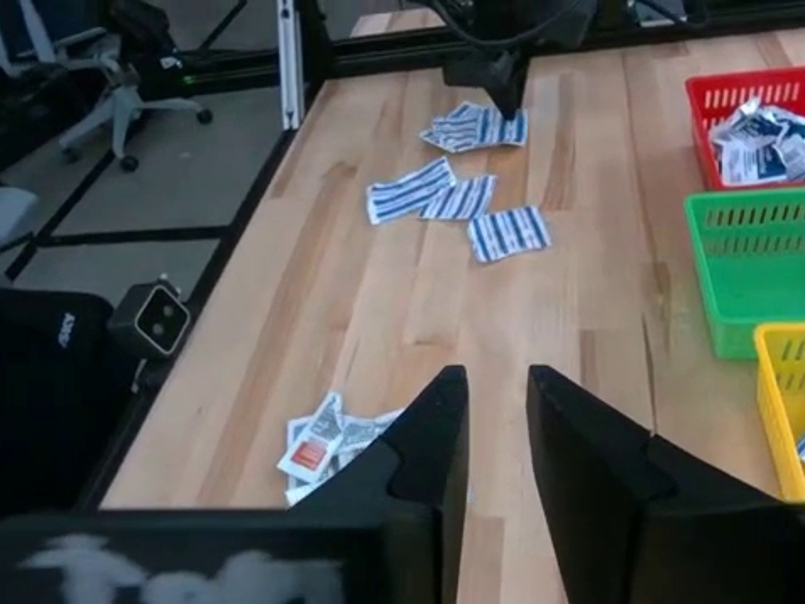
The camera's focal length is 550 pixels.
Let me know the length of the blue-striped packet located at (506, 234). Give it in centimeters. ~6.3cm
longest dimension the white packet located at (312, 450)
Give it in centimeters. ~5.8cm
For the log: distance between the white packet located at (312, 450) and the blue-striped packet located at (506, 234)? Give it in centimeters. ~23.2cm
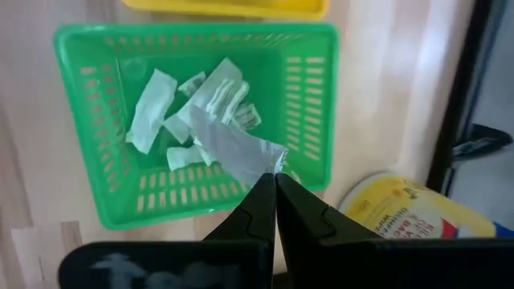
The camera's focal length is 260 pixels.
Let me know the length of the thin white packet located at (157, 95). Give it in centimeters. ~5.6cm
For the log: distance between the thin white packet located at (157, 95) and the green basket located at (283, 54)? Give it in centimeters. ~10.0cm
